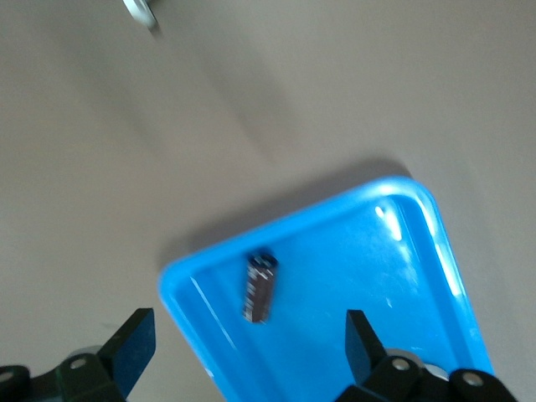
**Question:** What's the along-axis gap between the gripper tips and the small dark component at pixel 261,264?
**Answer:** 13.9 centimeters

